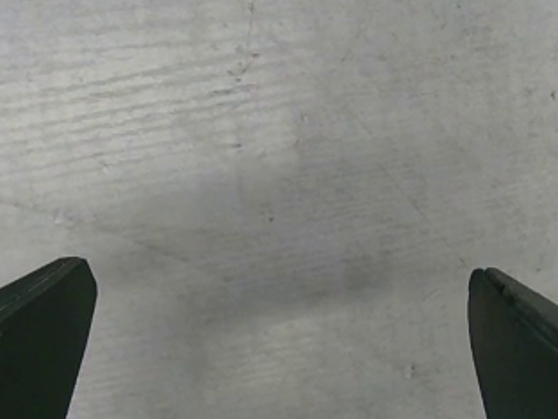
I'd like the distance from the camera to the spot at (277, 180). 23.2 centimetres
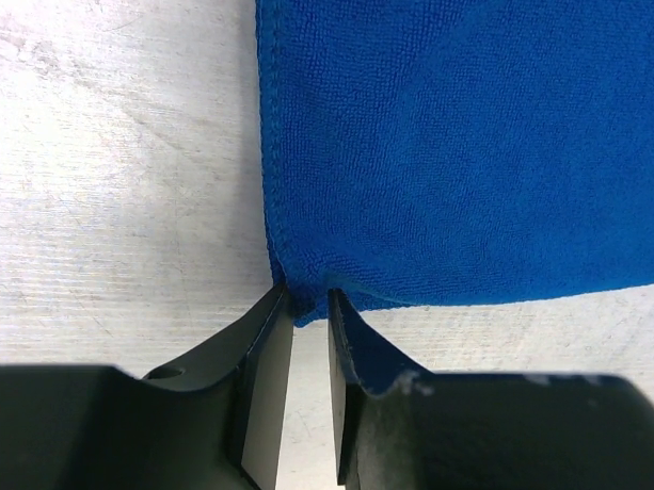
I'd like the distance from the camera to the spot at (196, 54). 11.4 centimetres
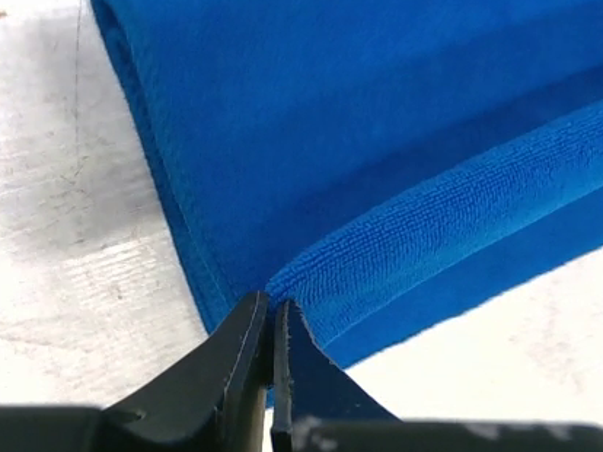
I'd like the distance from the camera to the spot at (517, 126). 23.3 centimetres
